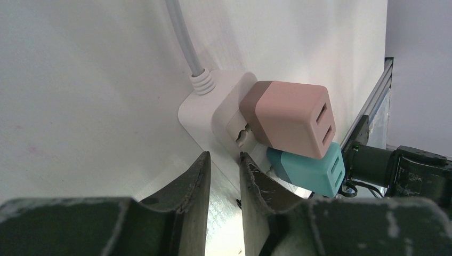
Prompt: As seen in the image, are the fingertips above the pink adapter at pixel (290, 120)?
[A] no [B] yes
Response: [A]

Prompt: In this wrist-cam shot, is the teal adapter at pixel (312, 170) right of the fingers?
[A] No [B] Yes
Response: [B]

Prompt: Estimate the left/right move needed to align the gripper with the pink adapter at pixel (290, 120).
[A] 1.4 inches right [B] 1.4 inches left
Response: [A]

